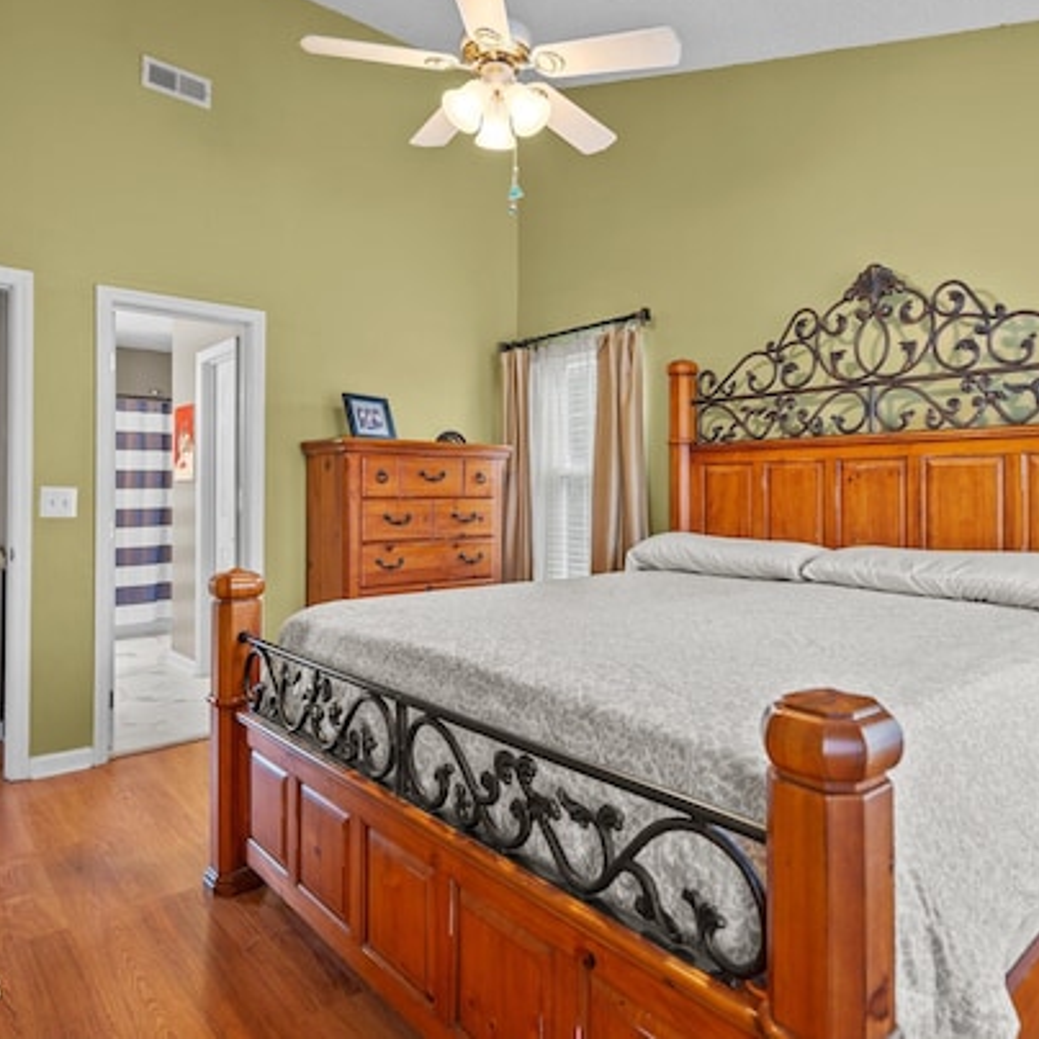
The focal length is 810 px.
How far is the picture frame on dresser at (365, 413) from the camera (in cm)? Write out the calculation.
Opposite edges: (345, 416), (393, 416)
Physical span ~ 26.1 cm
Span in the image = 393 - 345 = 48 px
Depth = focal length * physical span / span in the image = 810 * 26.1 / 48 = 440.4 cm
